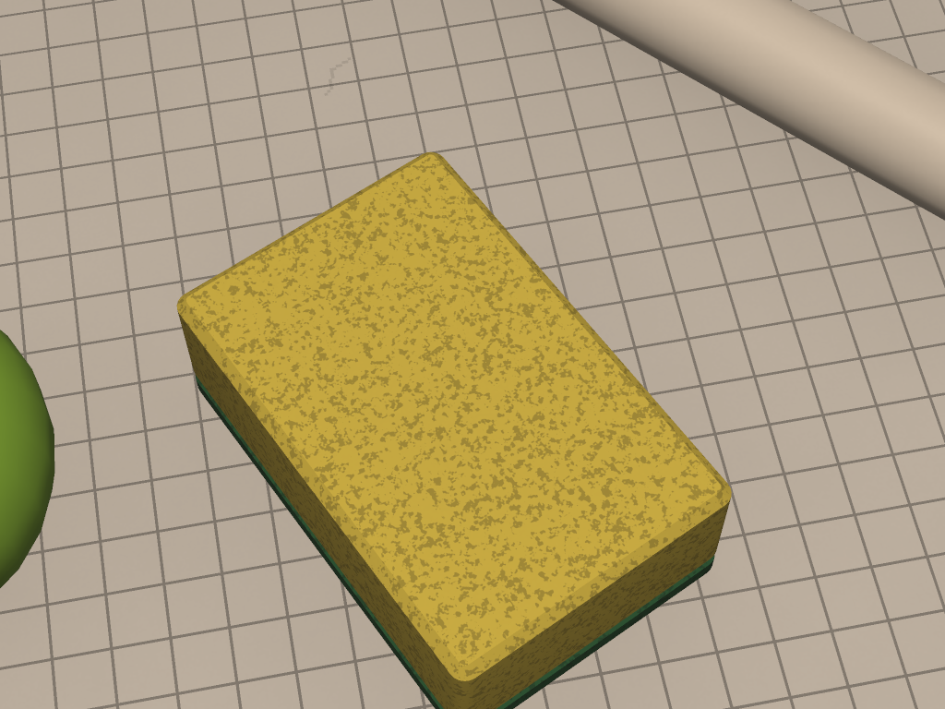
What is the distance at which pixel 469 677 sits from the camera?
32.2cm

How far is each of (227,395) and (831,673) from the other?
0.125 m

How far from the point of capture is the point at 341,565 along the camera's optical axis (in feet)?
1.161

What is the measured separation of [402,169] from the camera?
1.218ft

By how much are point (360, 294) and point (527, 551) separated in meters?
0.060

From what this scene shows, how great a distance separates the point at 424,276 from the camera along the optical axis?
14.13 inches

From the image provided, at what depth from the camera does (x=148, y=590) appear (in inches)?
14.34

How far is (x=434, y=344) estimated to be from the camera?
0.352 meters

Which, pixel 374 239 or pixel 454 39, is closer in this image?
pixel 374 239

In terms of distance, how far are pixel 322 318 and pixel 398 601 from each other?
5.8 cm

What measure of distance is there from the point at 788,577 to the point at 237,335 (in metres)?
0.115

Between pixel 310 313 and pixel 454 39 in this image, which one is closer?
pixel 310 313

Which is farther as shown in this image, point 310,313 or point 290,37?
point 290,37

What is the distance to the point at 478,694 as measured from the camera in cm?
33.1

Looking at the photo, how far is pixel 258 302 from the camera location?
0.356 meters

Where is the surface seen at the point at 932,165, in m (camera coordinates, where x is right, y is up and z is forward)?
(0.094, 0.038, 0.388)

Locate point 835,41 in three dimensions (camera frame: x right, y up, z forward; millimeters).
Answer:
(76, 65, 397)

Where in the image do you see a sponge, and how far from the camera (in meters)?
(453, 437), 0.342 meters
